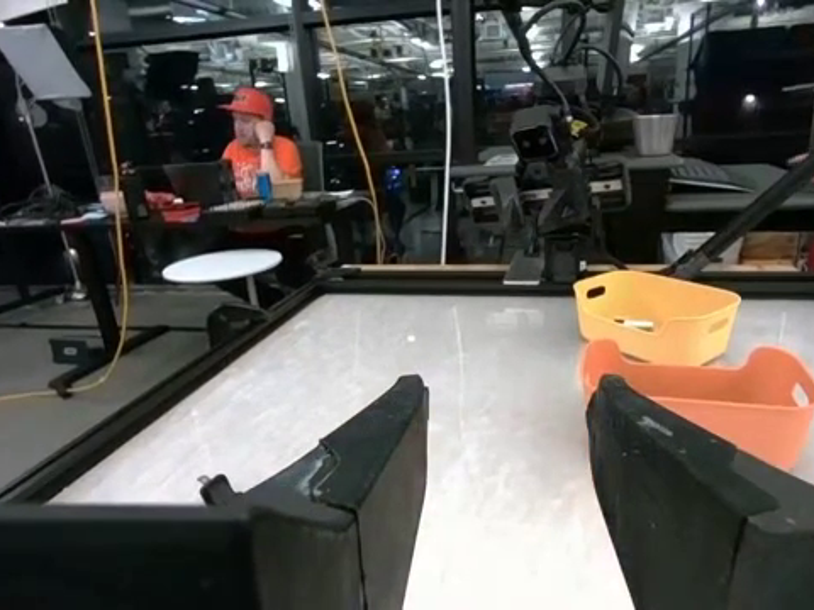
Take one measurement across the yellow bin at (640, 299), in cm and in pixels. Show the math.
Actual size: about 15.7 cm
Edges: (577, 301), (729, 335)
Size in the image = sqrt((729 - 577)^2 + (335 - 301)^2) = 156 px
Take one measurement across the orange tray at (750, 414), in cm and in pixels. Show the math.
Actual size: about 16.2 cm
Edges: (591, 344), (811, 418)
Size in the image = sqrt((811 - 591)^2 + (418 - 344)^2) = 232 px
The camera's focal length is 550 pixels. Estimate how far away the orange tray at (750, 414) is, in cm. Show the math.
Depth = focal length * actual size / size in the image = 550 * 16.2 / 232 = 38.4 cm
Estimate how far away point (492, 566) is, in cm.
32.8
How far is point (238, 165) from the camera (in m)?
2.297
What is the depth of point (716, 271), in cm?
75.6
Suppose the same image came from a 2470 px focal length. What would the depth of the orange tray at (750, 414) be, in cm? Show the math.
Depth = focal length * actual size / size in the image = 2470 * 16.2 / 232 = 172.5 cm
